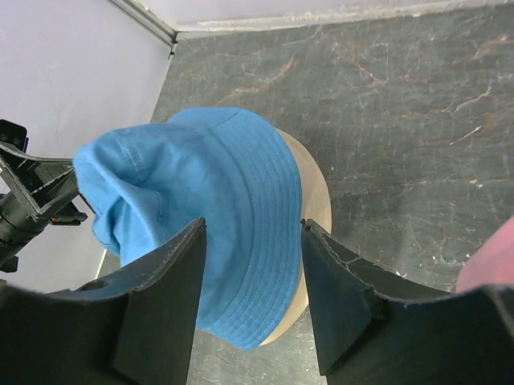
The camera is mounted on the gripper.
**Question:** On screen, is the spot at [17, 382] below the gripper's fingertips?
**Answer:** yes

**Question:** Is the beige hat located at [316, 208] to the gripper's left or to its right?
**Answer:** right

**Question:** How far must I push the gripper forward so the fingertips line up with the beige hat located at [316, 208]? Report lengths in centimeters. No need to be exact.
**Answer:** roughly 9 centimeters

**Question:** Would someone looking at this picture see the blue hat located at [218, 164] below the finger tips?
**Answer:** no

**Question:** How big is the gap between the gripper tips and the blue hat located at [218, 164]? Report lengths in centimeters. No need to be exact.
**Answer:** roughly 11 centimeters

